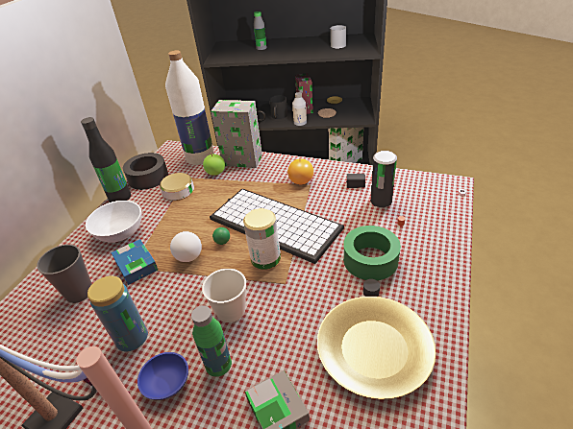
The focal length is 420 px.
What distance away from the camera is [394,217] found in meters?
1.001

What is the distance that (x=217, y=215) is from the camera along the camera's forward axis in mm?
1028

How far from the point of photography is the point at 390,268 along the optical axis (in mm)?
848

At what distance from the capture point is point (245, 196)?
1.082 m

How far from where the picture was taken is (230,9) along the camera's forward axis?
1937 mm

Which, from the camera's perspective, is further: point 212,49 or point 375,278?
point 212,49

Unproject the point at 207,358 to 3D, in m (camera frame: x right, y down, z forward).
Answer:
(-0.129, 0.235, 0.688)

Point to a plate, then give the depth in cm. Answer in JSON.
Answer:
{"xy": [376, 347], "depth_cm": 73.9}

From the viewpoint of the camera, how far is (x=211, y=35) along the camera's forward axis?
1963 mm

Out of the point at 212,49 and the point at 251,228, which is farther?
the point at 212,49

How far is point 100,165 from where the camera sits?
3.432 ft

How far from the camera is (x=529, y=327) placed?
1450 mm

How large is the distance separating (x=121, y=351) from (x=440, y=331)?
582mm

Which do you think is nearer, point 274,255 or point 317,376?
point 317,376

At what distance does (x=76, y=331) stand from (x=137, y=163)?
1.771 feet

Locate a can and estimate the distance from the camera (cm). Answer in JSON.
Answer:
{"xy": [177, 186], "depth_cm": 110.2}

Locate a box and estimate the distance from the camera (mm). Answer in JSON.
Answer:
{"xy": [135, 261], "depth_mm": 913}

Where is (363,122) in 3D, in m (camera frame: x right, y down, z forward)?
(0.359, -0.427, 1.965)

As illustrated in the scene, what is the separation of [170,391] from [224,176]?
628 millimetres

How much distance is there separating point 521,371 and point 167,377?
3.759 ft
